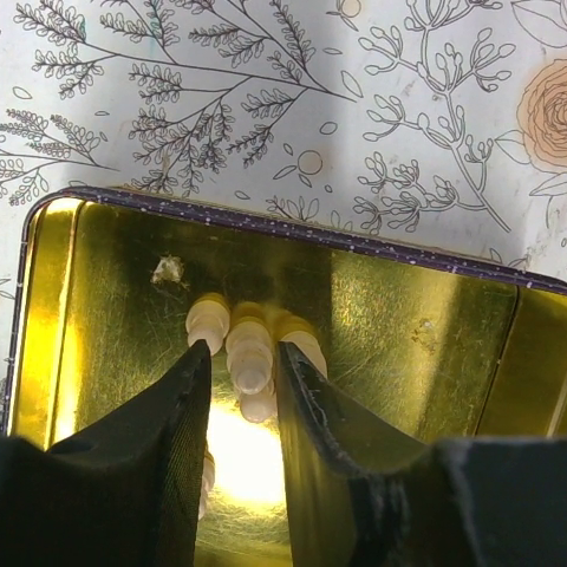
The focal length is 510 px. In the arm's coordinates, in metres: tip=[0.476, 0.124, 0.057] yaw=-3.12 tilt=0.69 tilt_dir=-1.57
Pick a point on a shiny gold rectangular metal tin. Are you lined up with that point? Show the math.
Shiny gold rectangular metal tin: pixel (462, 351)
Going straight down, the gripper lands at: (244, 322)
Error right in the picture: about 0.085 m
Error up in the picture: about -0.016 m
Picture right, in the arm's axes = (cos(yaw), sin(yaw)) = (cos(-3.12), sin(-3.12)) = (-1.000, -0.022)
Picture up, in the arm's axes = (-sin(yaw), cos(yaw)) = (0.022, -1.000)
Move = error right * picture right + error up * picture up = 0.085 * (-1.000, -0.022) + (-0.016) * (0.022, -1.000) = (-0.085, 0.014) m
Target = tip + move = (0.476, 0.124) + (-0.085, 0.014) = (0.391, 0.138) m
Distance to move = sqrt((-0.085)^2 + 0.014^2) = 0.086 m
Lined up (within 0.02 m)? 0.086 >= 0.02, so no
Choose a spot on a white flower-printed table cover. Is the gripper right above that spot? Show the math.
White flower-printed table cover: pixel (421, 123)
Going straight down, the gripper lands at: (244, 322)
Error right in the picture: about 0.066 m
Error up in the picture: about 0.070 m
Picture right, in the arm's axes = (cos(yaw), sin(yaw)) = (cos(-3.12), sin(-3.12)) = (-1.000, -0.022)
Picture up, in the arm's axes = (-sin(yaw), cos(yaw)) = (0.022, -1.000)
Move = error right * picture right + error up * picture up = 0.066 * (-1.000, -0.022) + 0.070 * (0.022, -1.000) = (-0.064, -0.071) m
Target = tip + move = (0.476, 0.124) + (-0.064, -0.071) = (0.412, 0.053) m
Distance to move = sqrt((-0.064)^2 + (-0.071)^2) = 0.096 m
Lined up (within 0.02 m)? 0.096 >= 0.02, so no
